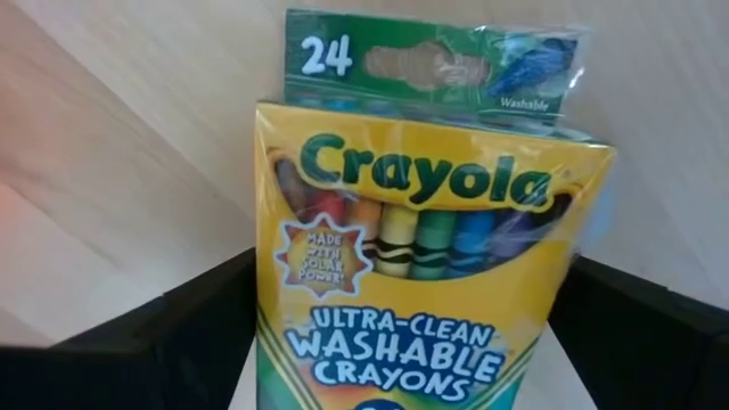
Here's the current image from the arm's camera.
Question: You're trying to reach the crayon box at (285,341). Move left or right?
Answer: Left

